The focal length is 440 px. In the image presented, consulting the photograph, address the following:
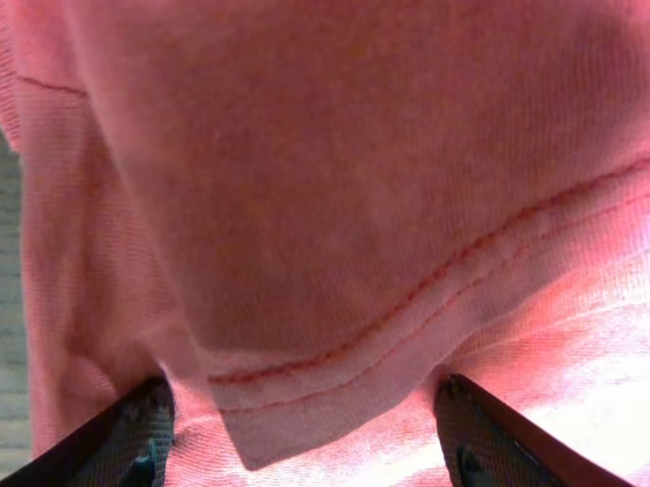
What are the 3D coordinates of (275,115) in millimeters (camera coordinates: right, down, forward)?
(-8, -21, 72)

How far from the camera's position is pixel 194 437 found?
3.75 inches

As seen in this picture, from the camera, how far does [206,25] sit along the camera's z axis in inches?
2.58

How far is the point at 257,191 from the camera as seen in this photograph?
76mm

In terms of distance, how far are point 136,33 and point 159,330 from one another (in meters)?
0.05

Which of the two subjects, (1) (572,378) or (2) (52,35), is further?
(1) (572,378)

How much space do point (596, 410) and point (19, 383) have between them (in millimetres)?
128

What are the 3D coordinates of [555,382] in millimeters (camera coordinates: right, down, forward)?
(50, 30, 97)

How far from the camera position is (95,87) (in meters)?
0.07

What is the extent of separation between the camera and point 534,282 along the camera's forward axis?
0.283ft

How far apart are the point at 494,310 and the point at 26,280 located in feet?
0.30

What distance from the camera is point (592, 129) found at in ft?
0.26

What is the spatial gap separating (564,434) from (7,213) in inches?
5.00

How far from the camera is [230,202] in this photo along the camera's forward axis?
0.08m

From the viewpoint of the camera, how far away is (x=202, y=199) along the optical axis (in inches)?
2.95
